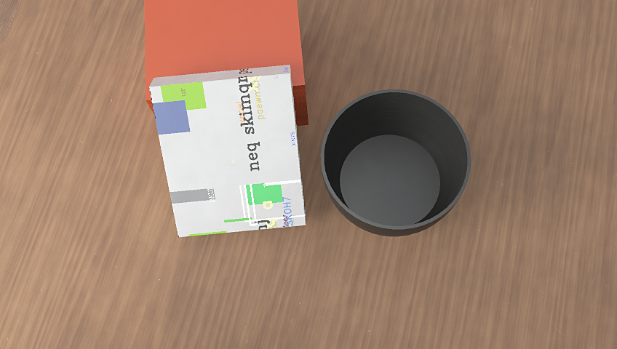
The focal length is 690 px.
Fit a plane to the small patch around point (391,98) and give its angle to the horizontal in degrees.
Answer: approx. 88 deg
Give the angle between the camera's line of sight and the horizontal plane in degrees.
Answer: approx. 71 deg
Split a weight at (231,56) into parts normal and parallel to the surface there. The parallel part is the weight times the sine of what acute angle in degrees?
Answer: approx. 0 deg
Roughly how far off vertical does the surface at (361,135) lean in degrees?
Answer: approx. 26 deg
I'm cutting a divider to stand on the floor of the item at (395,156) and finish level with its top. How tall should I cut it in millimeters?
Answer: approx. 53 millimeters
